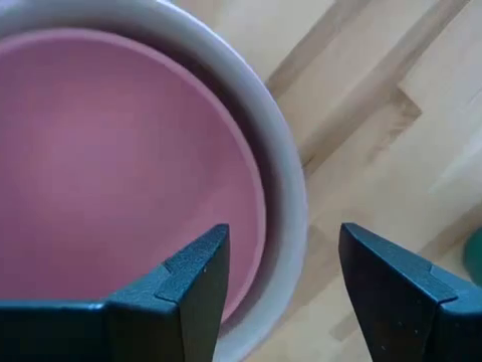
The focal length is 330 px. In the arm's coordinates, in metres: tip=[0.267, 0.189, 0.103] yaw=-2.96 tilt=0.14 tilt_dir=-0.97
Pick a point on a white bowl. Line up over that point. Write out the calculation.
White bowl: pixel (287, 191)
Going straight down, the gripper lands at: (276, 218)
Error right in the picture ≈ 0.004 m
Error up in the picture ≈ 0.012 m
Picture right, in the arm's axes = (cos(yaw), sin(yaw)) = (cos(-2.96), sin(-2.96)) = (-0.984, -0.181)
Picture up, in the arm's axes = (-sin(yaw), cos(yaw)) = (0.181, -0.984)
Move = error right × picture right + error up × picture up = 0.004 × (-0.984, -0.181) + 0.012 × (0.181, -0.984) = (-0.002, -0.013) m
New position = tip + move = (0.267, 0.189) + (-0.002, -0.013) = (0.265, 0.176) m
Distance to move = √((-0.002)² + (-0.013)²) = 0.013 m
Already lined up (within 0.02 m)? 0.013 < 0.02, so yes
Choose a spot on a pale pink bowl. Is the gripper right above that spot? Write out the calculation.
Pale pink bowl: pixel (74, 172)
Going straight down, the gripper lands at: (276, 218)
Error right in the picture ≈ -0.104 m
Error up in the picture ≈ 0.013 m
Picture right, in the arm's axes = (cos(yaw), sin(yaw)) = (cos(-2.96), sin(-2.96)) = (-0.984, -0.181)
Picture up, in the arm's axes = (-sin(yaw), cos(yaw)) = (0.181, -0.984)
Move = error right × picture right + error up × picture up = -0.104 × (-0.984, -0.181) + 0.013 × (0.181, -0.984) = (0.105, 0.006) m
New position = tip + move = (0.267, 0.189) + (0.105, 0.006) = (0.372, 0.195) m
Distance to move = √(0.105² + 0.006²) = 0.105 m
Lined up (within 0.02 m)? 0.105 ≥ 0.02, so no
